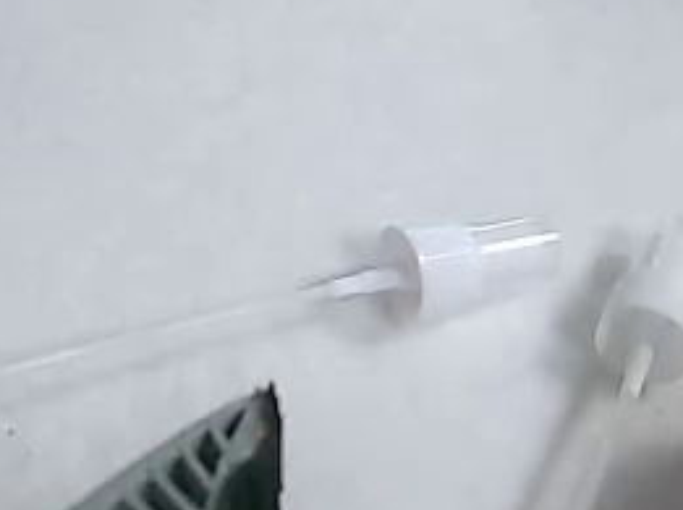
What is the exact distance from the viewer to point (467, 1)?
14.18 inches

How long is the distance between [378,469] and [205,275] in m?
0.062

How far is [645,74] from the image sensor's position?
1.145ft

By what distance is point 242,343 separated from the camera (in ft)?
0.882

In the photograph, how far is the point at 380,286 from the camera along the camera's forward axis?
0.932 ft

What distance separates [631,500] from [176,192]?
0.130m

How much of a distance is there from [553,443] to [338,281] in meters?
0.062

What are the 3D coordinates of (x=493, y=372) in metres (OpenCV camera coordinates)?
(0.035, 0.027, 0.273)

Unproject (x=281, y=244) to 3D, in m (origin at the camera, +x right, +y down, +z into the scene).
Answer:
(-0.015, -0.003, 0.288)

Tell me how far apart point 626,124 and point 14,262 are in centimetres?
17.2

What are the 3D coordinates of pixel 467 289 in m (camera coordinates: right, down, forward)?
(0.031, 0.008, 0.287)

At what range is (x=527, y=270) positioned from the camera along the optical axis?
29.4cm

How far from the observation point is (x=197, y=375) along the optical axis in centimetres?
26.2

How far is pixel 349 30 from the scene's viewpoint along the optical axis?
34.3cm

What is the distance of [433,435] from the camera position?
0.260 metres

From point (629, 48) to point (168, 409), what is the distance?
18.7 centimetres

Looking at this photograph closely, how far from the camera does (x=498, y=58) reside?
0.345 meters

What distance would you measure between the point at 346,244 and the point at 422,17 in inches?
3.76

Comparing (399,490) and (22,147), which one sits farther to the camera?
(22,147)
